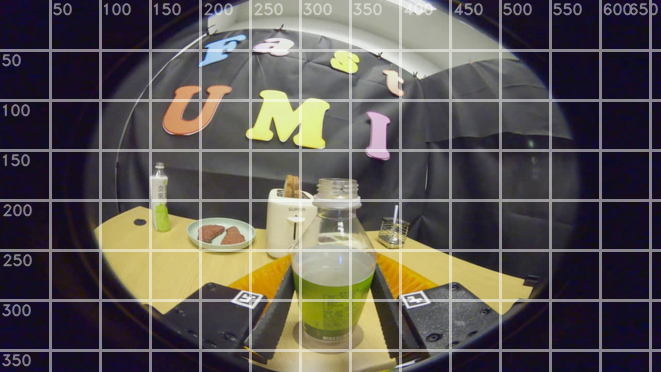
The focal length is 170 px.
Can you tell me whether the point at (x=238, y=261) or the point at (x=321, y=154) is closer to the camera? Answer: point at (x=238, y=261)
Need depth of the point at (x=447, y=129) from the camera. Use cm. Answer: 84.5
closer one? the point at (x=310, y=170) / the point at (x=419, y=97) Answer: point at (x=310, y=170)
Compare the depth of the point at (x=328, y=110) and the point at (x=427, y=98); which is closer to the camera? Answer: point at (x=328, y=110)
